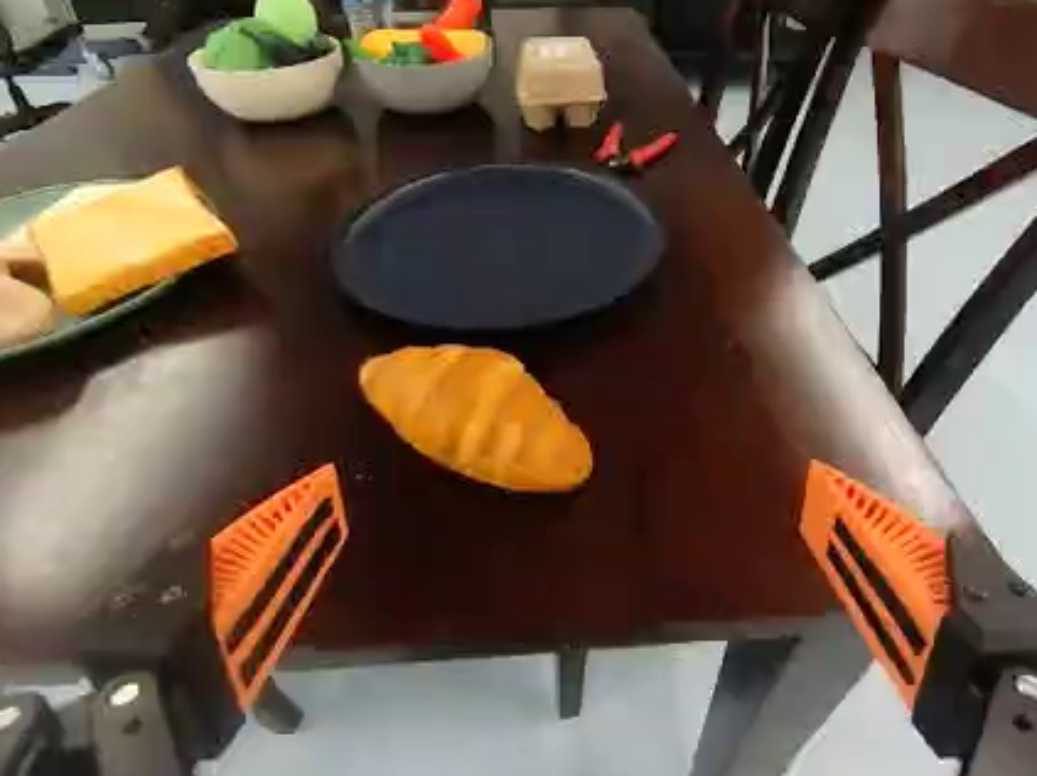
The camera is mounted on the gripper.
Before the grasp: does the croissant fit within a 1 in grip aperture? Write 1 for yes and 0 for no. 0
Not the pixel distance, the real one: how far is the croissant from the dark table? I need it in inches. 5.0 in
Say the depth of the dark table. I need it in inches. 11.0 in
